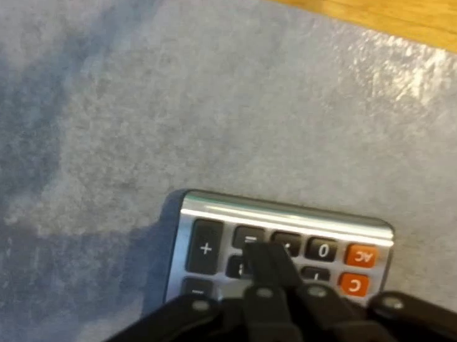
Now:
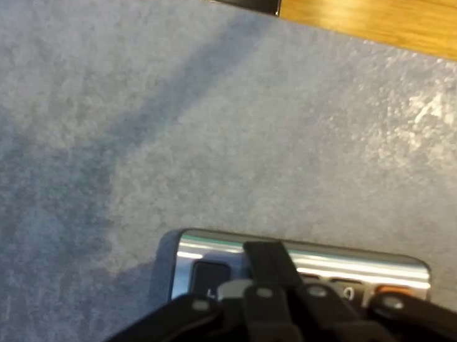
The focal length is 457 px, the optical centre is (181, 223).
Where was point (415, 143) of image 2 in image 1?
[394, 120]
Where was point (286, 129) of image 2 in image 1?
[282, 106]
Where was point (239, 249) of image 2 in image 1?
[234, 210]
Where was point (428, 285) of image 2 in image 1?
[391, 243]
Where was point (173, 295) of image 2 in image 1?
[180, 249]
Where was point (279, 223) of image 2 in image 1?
[272, 188]
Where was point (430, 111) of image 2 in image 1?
[409, 92]
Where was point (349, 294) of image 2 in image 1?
[324, 250]
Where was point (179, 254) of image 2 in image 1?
[183, 211]
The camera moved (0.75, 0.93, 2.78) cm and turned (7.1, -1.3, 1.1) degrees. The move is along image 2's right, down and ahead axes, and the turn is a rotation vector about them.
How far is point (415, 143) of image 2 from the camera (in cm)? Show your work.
Same point in image 1: (394, 120)
Lens distortion: small
Corrected for the turn = (394, 120) rotated by (-7.1, 1.3, -1.1) degrees = (401, 173)
Shift in y = 173 - 143 = 30 px
Pixels from centre = 173 - 223 = -50 px
Depth = (focal length * move down - pixels from centre * move ahead) / shift = (457 * 0.93 - (-50) * 2.78) / 30 = (425.01 - (-139)) / 30 = 564.01 / 30 = 18.8 cm
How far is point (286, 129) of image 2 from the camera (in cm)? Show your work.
Same point in image 1: (282, 106)
Lens distortion: small
Corrected for the turn = (282, 106) rotated by (-7.1, 1.3, -1.1) degrees = (289, 162)
Shift in y = 162 - 129 = 33 px
Pixels from centre = 162 - 223 = -61 px
Depth = (focal length * move down - pixels from centre * move ahead) / shift = (457 * 0.93 - (-61) * 2.78) / 33 = (425.01 - (-169.58)) / 33 = 594.59 / 33 = 18.0 cm
